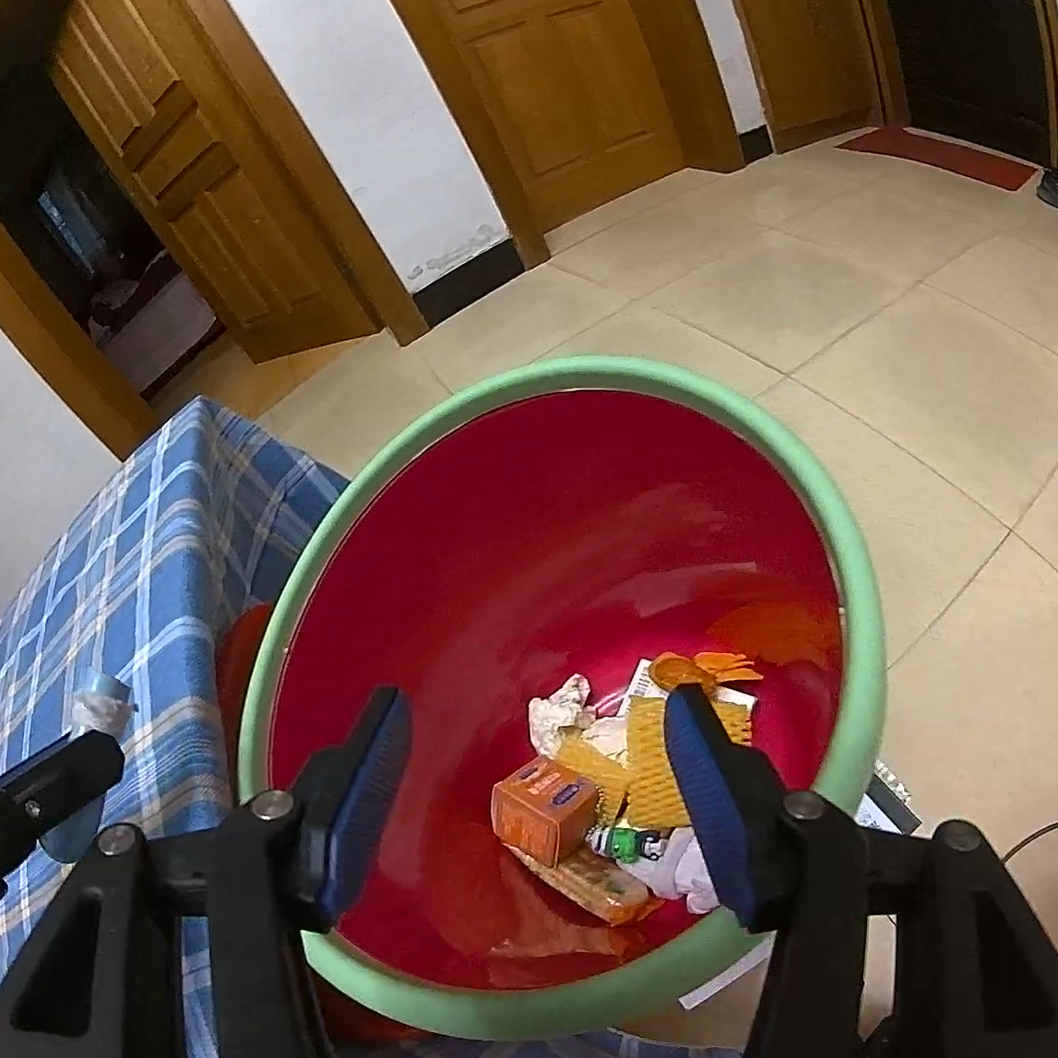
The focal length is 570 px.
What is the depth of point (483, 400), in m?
0.246
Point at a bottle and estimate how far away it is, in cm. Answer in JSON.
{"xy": [100, 708], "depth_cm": 13.8}
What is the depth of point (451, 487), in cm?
27.3
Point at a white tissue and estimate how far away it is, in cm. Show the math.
Location: (551, 712)
Edge pixels: (530, 735), (585, 702)
Size in pixels = sqrt((585 - 530)^2 + (735 - 702)^2) = 64 px
Real size: about 4.4 cm
Distance = focal length * real size / size in pixels = 570 * 4.4 / 64 = 39.2 cm
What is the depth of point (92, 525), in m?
0.362
